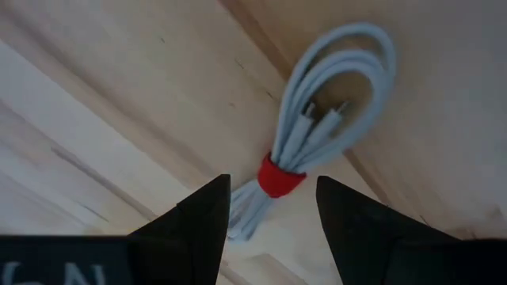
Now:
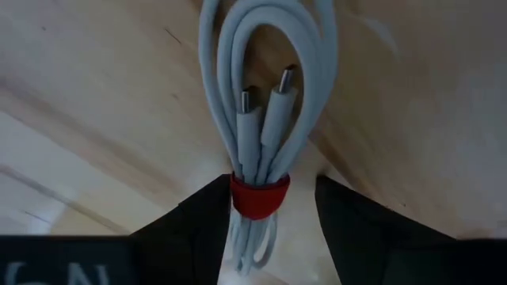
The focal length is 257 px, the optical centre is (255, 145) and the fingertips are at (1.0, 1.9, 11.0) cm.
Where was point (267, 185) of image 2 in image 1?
[292, 172]
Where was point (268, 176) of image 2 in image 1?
[297, 167]
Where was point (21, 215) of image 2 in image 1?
[78, 208]
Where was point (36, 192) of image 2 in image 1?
[97, 185]
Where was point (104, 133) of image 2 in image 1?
[165, 133]
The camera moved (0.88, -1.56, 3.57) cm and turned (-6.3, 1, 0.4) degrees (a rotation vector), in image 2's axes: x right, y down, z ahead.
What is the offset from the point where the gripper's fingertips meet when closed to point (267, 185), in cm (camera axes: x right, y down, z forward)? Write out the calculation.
Match in image 1: (292, 172)
Lens distortion: small
With the camera's turn undone = (292, 172) rotated by (6.3, -1, -0.4) degrees = (287, 143)
Shift in y = 143 − 185 = -42 px
Pixels from centre = 143 − 145 = -2 px
Depth = (focal length × move down − pixels from centre × move ahead) / shift = (257 × (-1.56) − (-2) × 3.57) / (-42) = (-400.92 − (-7.14)) / (-42) = -393.78 / (-42) = 9.4 cm
Right of the camera = (x − centre x) × depth / focal length = (267 − 255) × 9.4 / 257 = 0.4 cm
Down from the camera = (y − centre y) × depth / focal length = (185 − 145) × 9.4 / 257 = 1.5 cm
From the fingertips = (right, down, depth) − fingertips = (0.4, 1.5, 9.4) − (1.0, 1.9, 11.0) = (-0.6, -0.4, -1.6) cm
Would the fingertips close on that exact spot? yes
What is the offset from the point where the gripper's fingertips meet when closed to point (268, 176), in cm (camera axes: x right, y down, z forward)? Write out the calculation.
Match in image 1: (297, 167)
Lens distortion: small
With the camera's turn undone = (297, 167) rotated by (6.3, -1, -0.4) degrees = (292, 138)
Shift in y = 138 − 176 = -38 px
Pixels from centre = 138 − 145 = -7 px
Depth = (focal length × move down − pixels from centre × move ahead) / shift = (257 × (-1.56) − (-7) × 3.57) / (-38) = (-400.92 − (-24.99)) / (-38) = -375.93 / (-38) = 9.9 cm
Right of the camera = (x − centre x) × depth / focal length = (268 − 255) × 9.9 / 257 = 0.5 cm
Down from the camera = (y − centre y) × depth / focal length = (176 − 145) × 9.9 / 257 = 1.2 cm
From the fingertips = (right, down, depth) − fingertips = (0.5, 1.2, 9.9) − (1.0, 1.9, 11.0) = (-0.5, -0.7, -1.1) cm
Would the fingertips close on that exact spot? maybe
